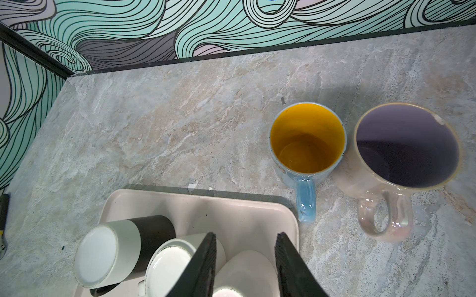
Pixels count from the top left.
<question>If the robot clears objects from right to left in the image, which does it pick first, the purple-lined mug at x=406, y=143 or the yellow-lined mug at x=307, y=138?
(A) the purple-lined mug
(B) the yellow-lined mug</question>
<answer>(A) the purple-lined mug</answer>
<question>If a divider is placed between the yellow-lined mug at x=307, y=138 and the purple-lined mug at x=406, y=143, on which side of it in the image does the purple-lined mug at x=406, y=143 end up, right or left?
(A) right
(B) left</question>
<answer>(A) right</answer>
